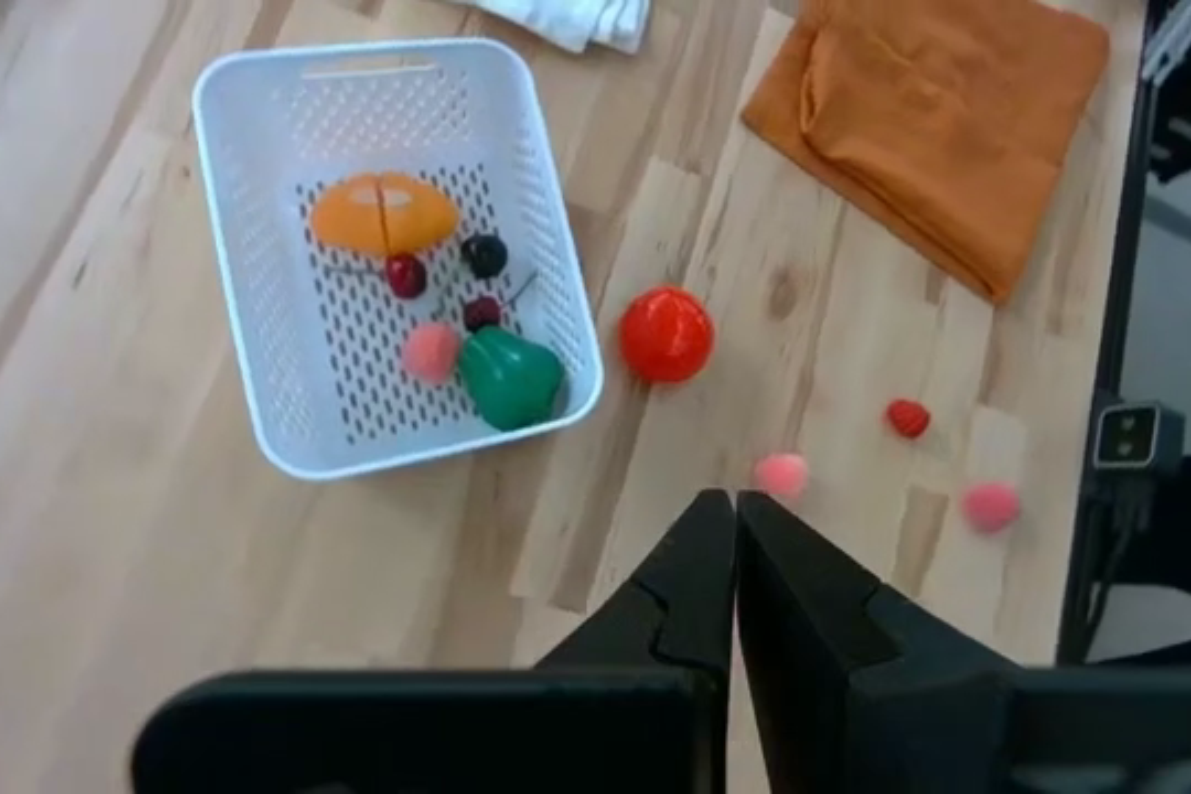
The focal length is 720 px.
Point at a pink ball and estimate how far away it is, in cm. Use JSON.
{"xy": [433, 342], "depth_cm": 36.8}
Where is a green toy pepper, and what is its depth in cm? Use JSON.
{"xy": [510, 367], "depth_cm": 36.6}
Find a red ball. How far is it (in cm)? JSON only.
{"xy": [667, 327], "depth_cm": 39.9}
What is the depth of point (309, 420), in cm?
36.4
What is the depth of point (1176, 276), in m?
1.738
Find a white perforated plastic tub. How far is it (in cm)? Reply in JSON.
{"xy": [318, 113], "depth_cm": 35.8}
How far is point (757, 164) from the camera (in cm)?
47.3
